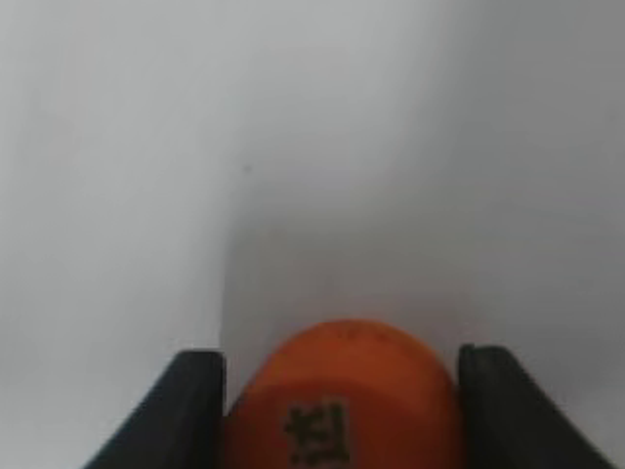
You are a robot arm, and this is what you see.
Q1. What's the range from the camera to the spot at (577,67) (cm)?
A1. 12 cm

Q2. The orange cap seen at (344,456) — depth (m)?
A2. 0.10 m

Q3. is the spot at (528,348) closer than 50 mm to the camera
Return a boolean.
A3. false

